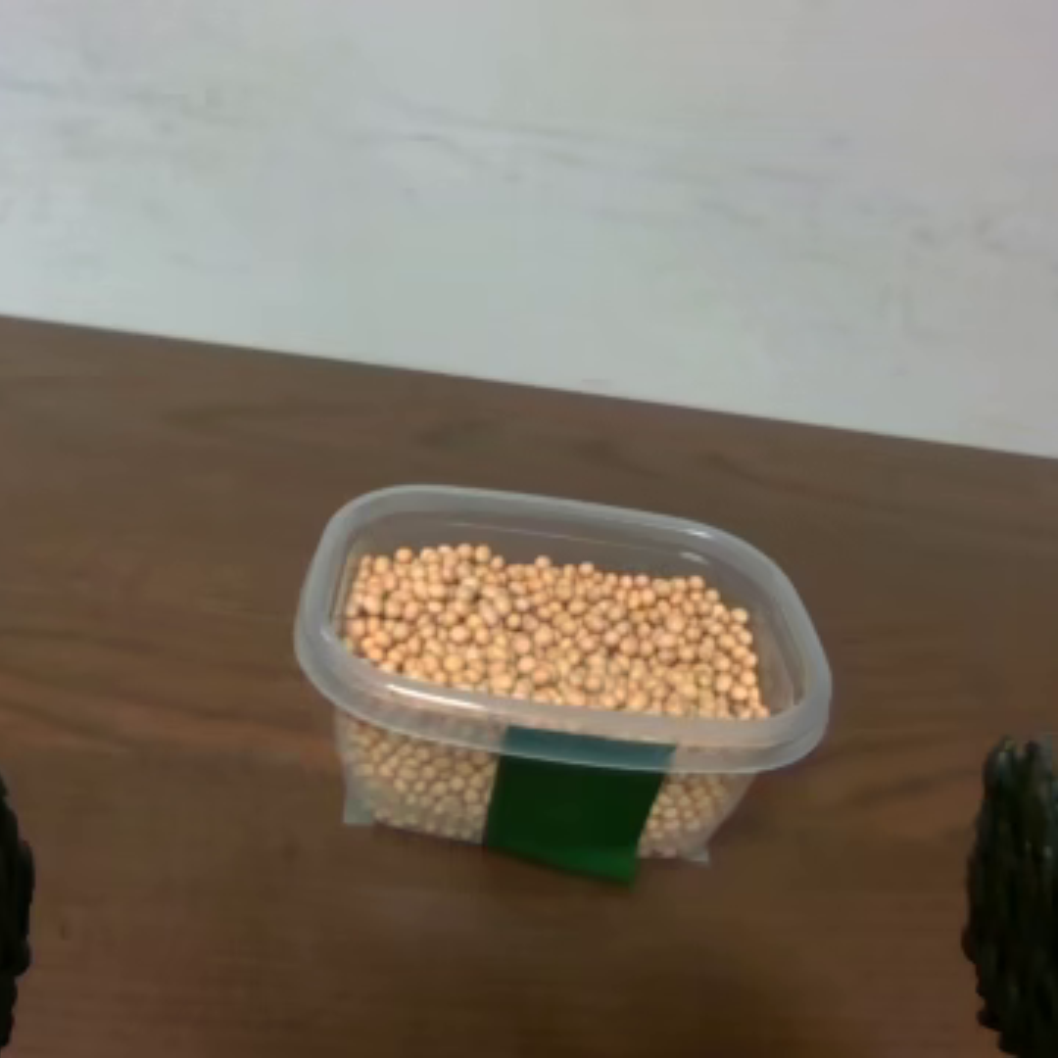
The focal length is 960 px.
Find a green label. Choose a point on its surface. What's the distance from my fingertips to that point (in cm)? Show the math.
Where the fingertips would meet: pixel (476, 874), depth ≈ 9.5 cm
Green label: pixel (568, 809), depth ≈ 27.8 cm
Ahead = object depth - fingertip depth = 27.8 - 9.5 = 18.3 cm
Right of the fingertips ≈ 2.6 cm
Down from the fingertips ≈ 4.8 cm
Total distance = sqrt(ahead^2 + right^2 + down^2) = sqrt(18.3^2 + 2.6^2 + 4.8^2) = 19.1 cm
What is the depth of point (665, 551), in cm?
34.5
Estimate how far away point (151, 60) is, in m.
0.521
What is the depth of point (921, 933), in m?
0.291
